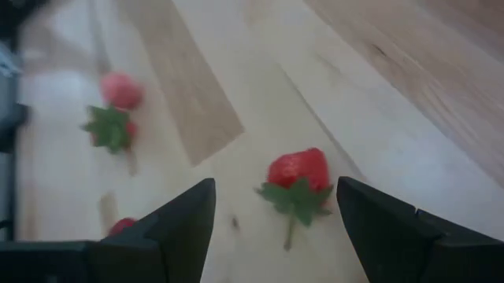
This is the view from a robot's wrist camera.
Current distance from fingertips to the red toy strawberry near (296, 189)? I need it in cm.
=> 1.2 cm
